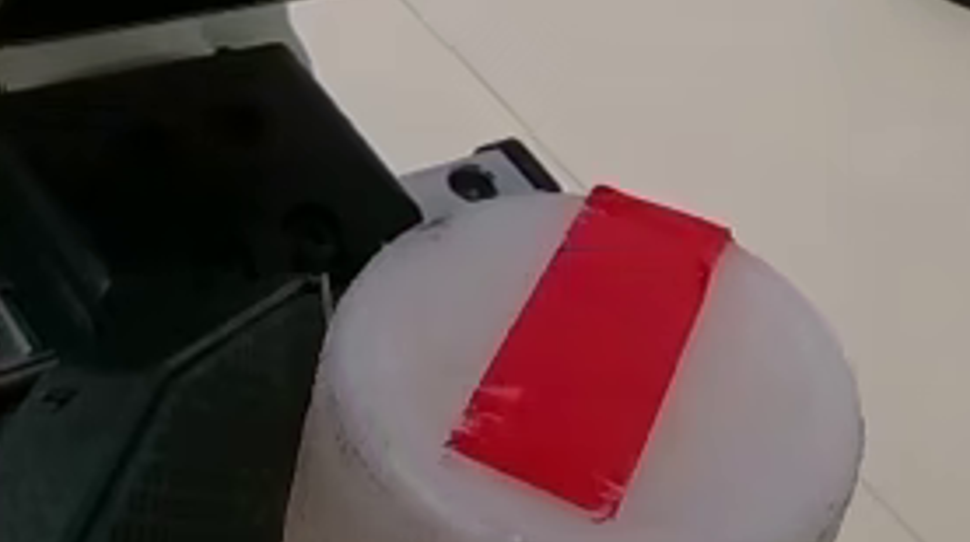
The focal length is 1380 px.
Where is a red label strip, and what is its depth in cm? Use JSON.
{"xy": [562, 414], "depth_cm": 9.3}
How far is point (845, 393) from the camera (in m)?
0.10
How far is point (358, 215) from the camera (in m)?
0.14
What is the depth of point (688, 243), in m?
0.11
